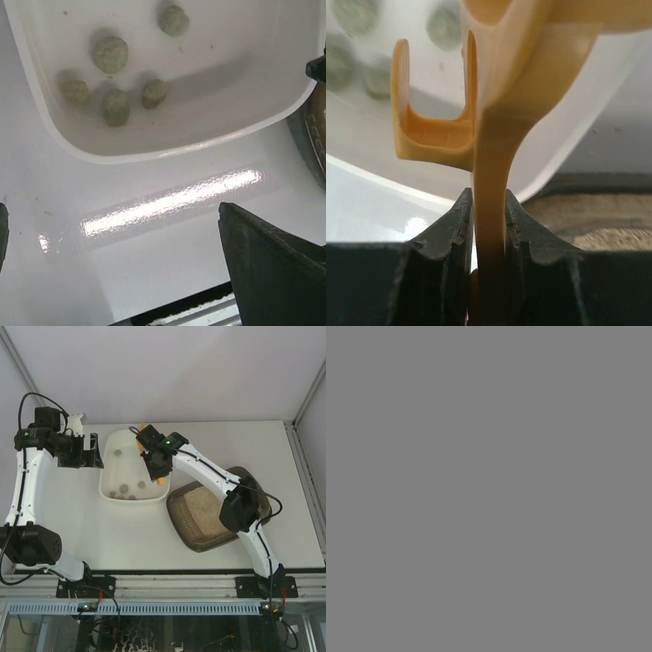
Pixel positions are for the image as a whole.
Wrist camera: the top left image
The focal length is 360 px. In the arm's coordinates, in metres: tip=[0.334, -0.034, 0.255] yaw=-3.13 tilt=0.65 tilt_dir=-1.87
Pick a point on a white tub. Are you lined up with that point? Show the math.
White tub: at (235, 20)
Where the gripper would land, going straight down: (71, 139)
Error right in the image ≈ 0.188 m
Error up in the image ≈ 0.109 m
Image right, in the arm's axes = (cos(yaw), sin(yaw)) = (cos(-3.13), sin(-3.13)) = (-1.000, -0.012)
Image up, in the arm's axes = (-sin(yaw), cos(yaw)) = (0.012, -1.000)
Move = error right × image right + error up × image up = 0.188 × (-1.000, -0.012) + 0.109 × (0.012, -1.000) = (-0.187, -0.111) m
Goal = tip + move = (0.334, -0.034) + (-0.187, -0.111) = (0.147, -0.145) m
Length of the move = √((-0.187)² + (-0.111)²) = 0.217 m
Lined up (within 0.02 m)? 0.217 ≥ 0.02, so no
